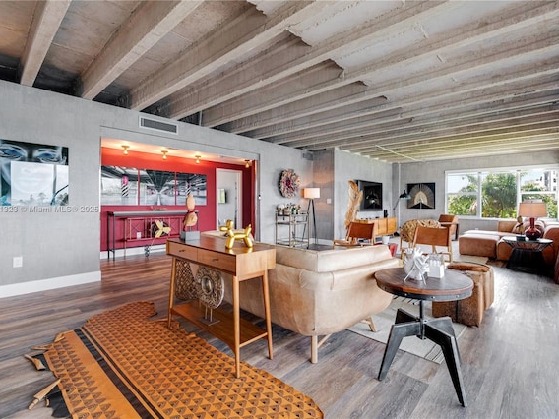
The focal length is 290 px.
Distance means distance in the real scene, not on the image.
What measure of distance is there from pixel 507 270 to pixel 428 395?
13.9 ft

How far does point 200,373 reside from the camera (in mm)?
1954

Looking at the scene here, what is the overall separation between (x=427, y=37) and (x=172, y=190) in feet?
19.5

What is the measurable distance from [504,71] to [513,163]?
6278 millimetres

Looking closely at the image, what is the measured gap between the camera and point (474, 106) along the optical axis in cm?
457

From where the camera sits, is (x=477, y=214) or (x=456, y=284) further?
(x=477, y=214)

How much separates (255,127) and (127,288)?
11.2 ft

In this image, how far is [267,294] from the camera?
2.13 metres

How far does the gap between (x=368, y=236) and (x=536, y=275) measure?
2.59 m

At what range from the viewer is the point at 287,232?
7.60m

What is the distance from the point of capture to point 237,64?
11.7 feet

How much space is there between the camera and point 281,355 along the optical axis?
220 cm

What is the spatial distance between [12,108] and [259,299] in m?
3.88

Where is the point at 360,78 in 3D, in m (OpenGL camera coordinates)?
(0.94, 1.51, -3.31)

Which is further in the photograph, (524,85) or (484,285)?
(524,85)

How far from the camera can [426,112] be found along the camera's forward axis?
4.53 metres

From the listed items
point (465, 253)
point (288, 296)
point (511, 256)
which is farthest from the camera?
point (465, 253)

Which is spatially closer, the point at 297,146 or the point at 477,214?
the point at 297,146

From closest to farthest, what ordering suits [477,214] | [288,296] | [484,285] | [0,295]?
[288,296]
[484,285]
[0,295]
[477,214]

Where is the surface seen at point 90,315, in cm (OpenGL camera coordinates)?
(-192, -108, -300)

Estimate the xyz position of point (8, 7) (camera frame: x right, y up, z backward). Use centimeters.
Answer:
(-238, 178, -261)

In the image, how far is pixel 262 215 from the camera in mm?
6815

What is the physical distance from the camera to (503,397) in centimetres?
167
